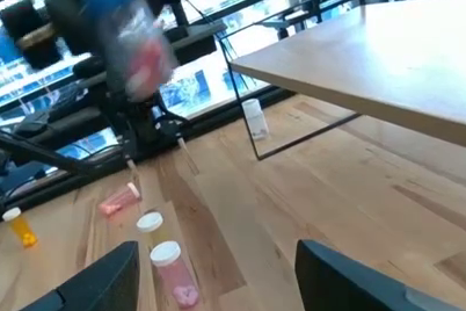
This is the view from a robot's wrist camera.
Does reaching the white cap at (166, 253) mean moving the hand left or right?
left
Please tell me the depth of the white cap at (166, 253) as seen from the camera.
roughly 32.5 centimeters
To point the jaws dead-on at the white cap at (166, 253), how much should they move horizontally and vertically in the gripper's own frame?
left by 3.1 centimeters, down by 10.9 centimeters
